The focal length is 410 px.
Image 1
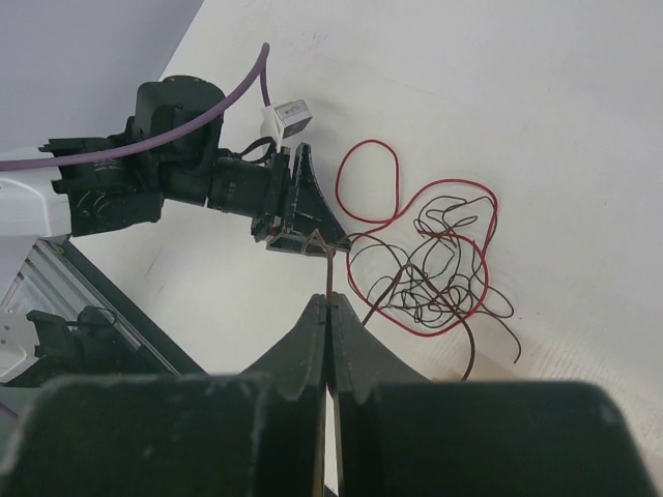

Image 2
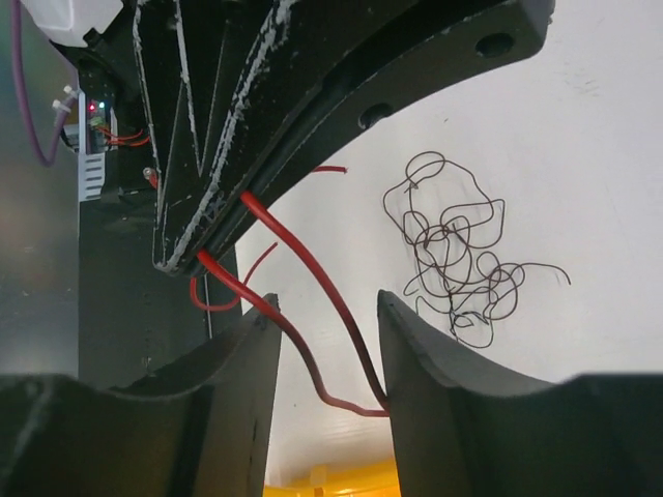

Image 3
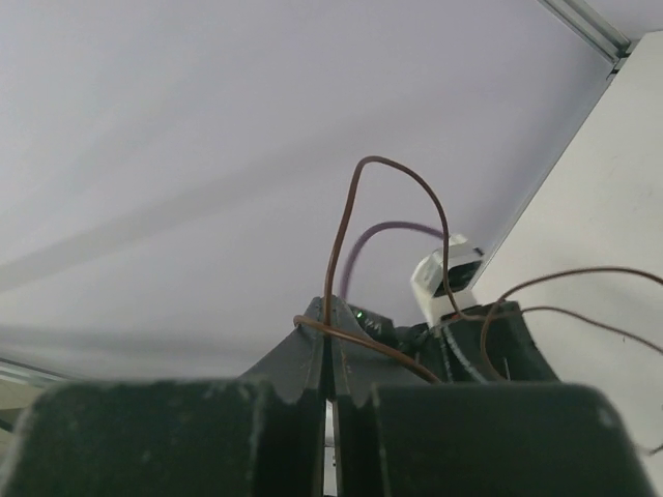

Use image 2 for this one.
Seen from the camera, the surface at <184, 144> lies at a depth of 0.117 metres.
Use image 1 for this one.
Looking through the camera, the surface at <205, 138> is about 0.350 metres away.
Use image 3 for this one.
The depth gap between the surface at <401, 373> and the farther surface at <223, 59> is 0.540 metres.
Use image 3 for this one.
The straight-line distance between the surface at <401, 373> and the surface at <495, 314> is 0.302 metres.
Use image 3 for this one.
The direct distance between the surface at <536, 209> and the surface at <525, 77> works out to 0.239 metres.
